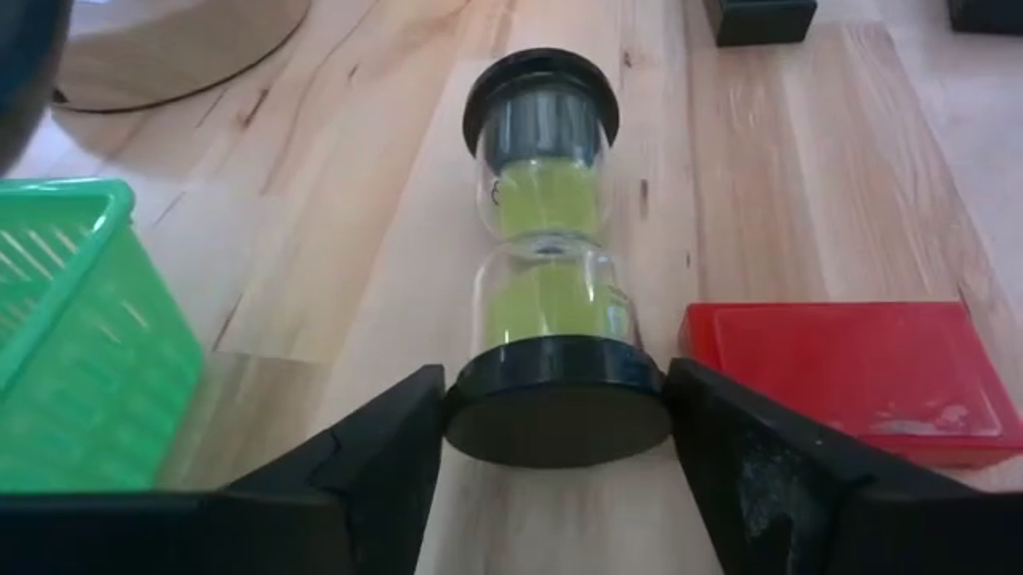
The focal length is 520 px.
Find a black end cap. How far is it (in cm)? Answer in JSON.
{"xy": [552, 401], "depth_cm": 9.2}
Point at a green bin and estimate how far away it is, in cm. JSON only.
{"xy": [101, 352], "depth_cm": 10.2}
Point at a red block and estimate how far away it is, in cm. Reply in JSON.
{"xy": [879, 368], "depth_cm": 11.1}
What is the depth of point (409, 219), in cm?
17.3
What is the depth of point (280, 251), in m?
0.170
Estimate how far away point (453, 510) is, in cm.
11.9
